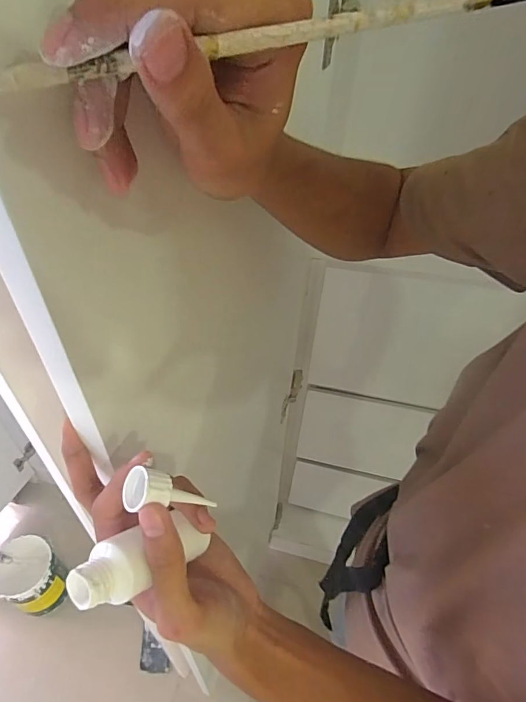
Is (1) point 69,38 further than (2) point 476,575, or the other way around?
(2) point 476,575

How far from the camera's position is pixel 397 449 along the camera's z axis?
105.0cm

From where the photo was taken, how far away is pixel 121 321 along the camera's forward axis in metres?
0.231

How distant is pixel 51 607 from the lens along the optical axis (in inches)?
44.51

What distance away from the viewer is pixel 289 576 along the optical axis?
1276 millimetres

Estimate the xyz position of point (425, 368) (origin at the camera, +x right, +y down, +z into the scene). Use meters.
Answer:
(0.340, 0.044, 0.946)

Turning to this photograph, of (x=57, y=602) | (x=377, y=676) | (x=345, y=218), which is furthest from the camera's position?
(x=57, y=602)

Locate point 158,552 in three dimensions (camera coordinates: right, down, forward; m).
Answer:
(-0.052, 0.099, 0.193)

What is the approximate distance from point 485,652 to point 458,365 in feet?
2.258

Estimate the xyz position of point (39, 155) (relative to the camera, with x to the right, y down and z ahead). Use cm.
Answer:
(-8.1, -6.9, 15.0)

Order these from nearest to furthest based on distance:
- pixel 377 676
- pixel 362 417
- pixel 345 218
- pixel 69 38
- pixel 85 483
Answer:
pixel 69 38 < pixel 85 483 < pixel 377 676 < pixel 345 218 < pixel 362 417

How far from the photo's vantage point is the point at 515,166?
0.305 m

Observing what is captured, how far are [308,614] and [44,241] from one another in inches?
53.14

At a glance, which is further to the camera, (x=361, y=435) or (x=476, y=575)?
(x=361, y=435)

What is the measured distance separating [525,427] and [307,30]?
258 millimetres

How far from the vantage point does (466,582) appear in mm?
315

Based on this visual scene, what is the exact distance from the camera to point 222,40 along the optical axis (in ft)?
0.459

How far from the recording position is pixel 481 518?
314mm

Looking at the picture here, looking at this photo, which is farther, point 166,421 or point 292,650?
point 166,421

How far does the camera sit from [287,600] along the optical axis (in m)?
1.220

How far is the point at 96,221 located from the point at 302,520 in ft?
4.225

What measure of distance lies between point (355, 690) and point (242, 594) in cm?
10.0

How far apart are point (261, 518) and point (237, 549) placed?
0.123 m
